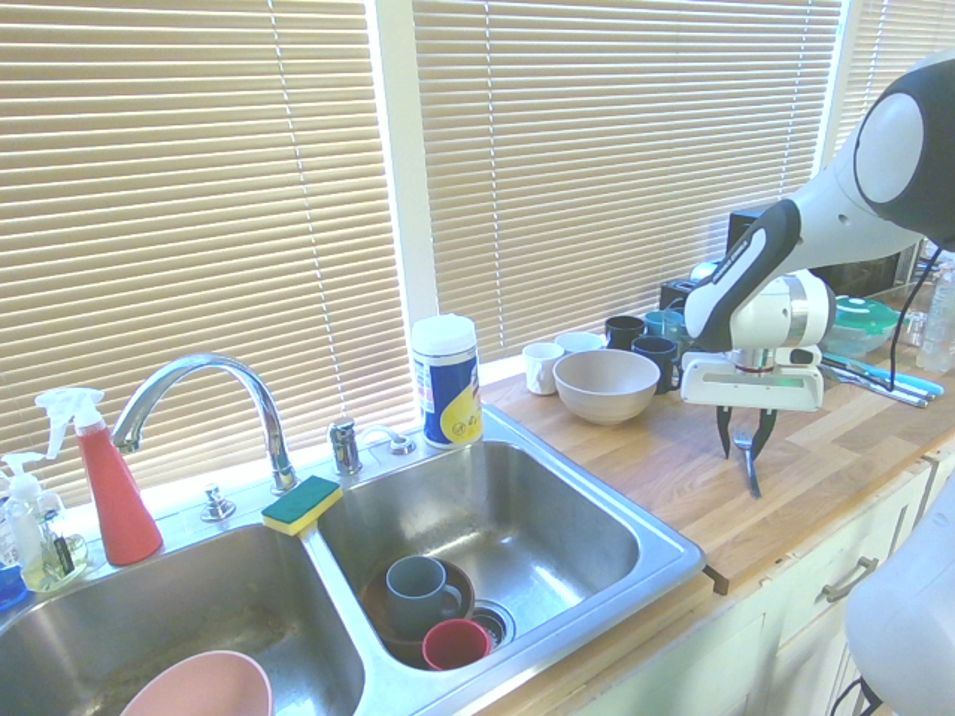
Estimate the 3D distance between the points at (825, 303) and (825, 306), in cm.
0.4
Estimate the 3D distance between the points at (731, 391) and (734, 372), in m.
0.032
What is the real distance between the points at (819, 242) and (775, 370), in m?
0.340
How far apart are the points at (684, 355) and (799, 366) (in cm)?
15.6
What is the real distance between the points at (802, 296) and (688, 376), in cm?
22.2
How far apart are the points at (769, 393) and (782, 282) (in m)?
0.212
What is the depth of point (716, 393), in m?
0.900
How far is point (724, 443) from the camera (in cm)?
93.4
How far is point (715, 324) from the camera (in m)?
0.721
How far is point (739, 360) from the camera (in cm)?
85.4
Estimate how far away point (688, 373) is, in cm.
90.1
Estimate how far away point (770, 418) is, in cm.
89.9
